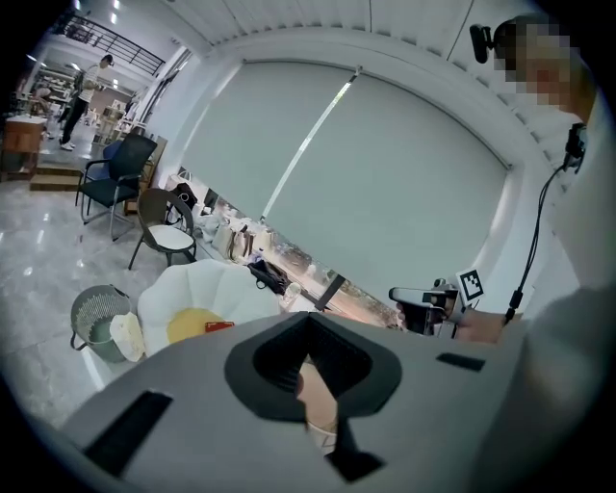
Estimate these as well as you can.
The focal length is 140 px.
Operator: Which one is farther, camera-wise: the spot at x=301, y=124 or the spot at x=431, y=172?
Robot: the spot at x=301, y=124
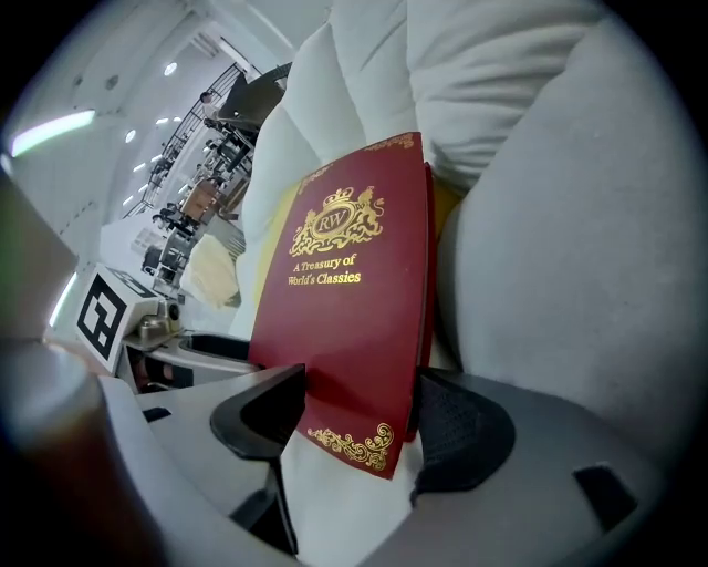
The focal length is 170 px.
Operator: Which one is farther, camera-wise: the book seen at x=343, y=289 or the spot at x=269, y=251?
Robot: the spot at x=269, y=251
